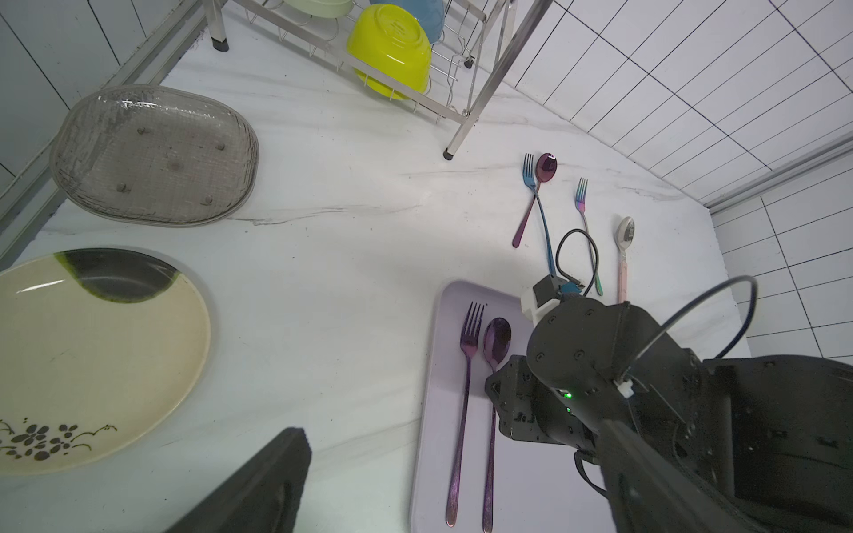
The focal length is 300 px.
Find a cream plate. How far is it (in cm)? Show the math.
Pixel: (92, 359)
Edge pixels: (105, 248), (105, 455)
Size in pixels = 455 − 248 = 207 px
Real size ≈ 14.8 cm
Distance = focal length × real size / size in pixels = 300 × 14.8 / 207 = 21.4 cm
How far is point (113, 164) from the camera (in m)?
0.273
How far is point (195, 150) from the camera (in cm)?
30.6
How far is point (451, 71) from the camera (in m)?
0.532
